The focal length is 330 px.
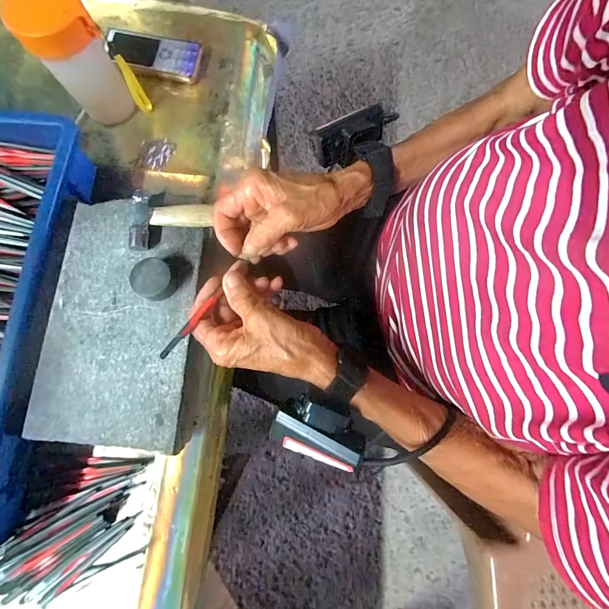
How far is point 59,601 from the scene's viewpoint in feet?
1.052

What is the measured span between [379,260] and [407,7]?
1.285m

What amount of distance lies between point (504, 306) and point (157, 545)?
0.380 m

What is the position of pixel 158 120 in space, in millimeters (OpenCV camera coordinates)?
(-193, -243, 420)

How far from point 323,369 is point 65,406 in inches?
9.36

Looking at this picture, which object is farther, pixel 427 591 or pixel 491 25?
pixel 491 25

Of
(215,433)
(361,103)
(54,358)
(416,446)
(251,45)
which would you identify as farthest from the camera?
(361,103)

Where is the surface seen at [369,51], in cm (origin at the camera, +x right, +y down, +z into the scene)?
(21.8, -86.6, 107.5)

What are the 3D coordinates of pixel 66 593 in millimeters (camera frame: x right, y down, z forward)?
(-219, 262, 322)

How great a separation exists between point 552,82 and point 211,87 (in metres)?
0.387

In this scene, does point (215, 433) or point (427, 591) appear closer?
point (215, 433)

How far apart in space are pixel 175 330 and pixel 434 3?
4.842 ft

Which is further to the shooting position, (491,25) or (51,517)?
(491,25)

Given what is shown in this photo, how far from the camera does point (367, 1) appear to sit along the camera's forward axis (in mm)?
1105

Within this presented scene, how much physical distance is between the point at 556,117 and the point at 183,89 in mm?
438

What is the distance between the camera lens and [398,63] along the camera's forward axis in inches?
42.22

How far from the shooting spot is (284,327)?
0.821ft

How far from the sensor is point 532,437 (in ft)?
0.697

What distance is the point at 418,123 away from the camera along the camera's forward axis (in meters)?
1.028

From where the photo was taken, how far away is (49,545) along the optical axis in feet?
1.021

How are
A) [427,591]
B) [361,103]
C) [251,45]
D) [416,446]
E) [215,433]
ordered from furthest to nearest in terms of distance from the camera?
1. [361,103]
2. [427,591]
3. [251,45]
4. [215,433]
5. [416,446]

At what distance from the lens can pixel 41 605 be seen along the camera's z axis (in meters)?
0.312

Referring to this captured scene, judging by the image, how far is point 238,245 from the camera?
281 millimetres
